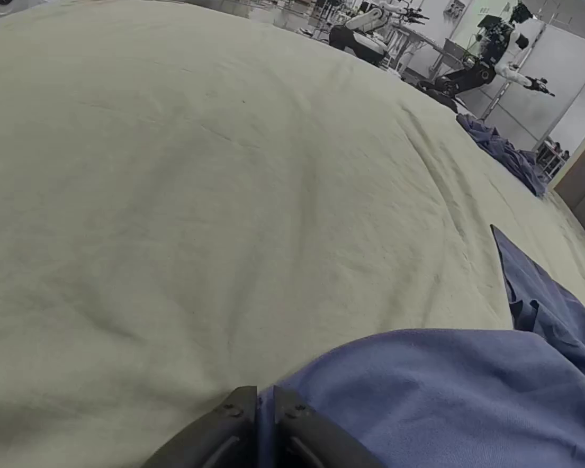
> The point at [12, 257] — depth?
(A) 31 mm
(B) 52 mm
(C) 87 mm
(C) 87 mm
> What's the range from the camera to the point at [407, 308]?
(A) 478 mm
(B) 269 mm
(C) 851 mm
(D) 151 mm
(D) 151 mm
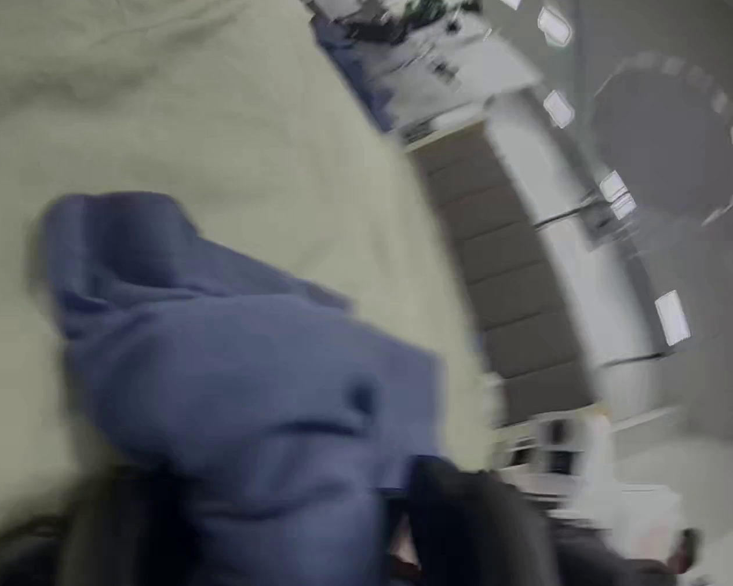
> The point at [254, 51] — depth?
(A) 512 mm
(B) 113 mm
(C) 240 mm
(D) 1090 mm
(C) 240 mm
> What's the range from the camera to the point at [491, 278]?
(A) 557 mm
(B) 1063 mm
(B) 1063 mm
